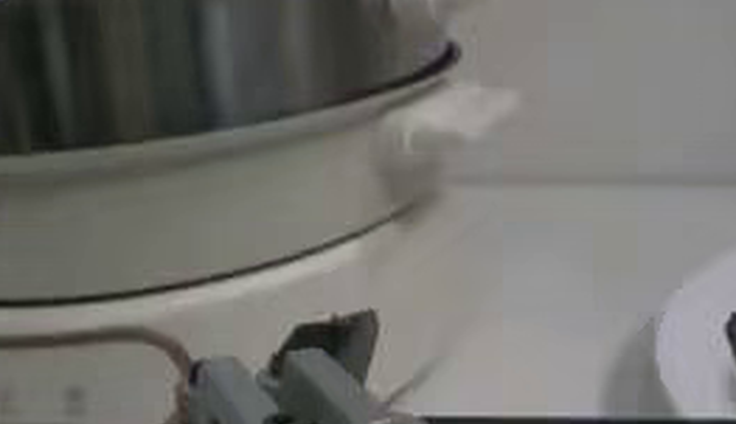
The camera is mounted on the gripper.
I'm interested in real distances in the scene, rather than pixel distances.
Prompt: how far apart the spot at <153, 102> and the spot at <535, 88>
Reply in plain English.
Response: That's roughly 42.0 centimeters.

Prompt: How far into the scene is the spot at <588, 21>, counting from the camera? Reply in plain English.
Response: 66.1 centimeters or so.

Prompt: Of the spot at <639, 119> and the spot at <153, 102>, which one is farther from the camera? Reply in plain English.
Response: I think the spot at <639, 119>.

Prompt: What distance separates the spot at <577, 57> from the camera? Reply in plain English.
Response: About 67.4 centimeters.

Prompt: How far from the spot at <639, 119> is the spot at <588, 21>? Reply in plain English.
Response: My estimate is 8.3 centimeters.

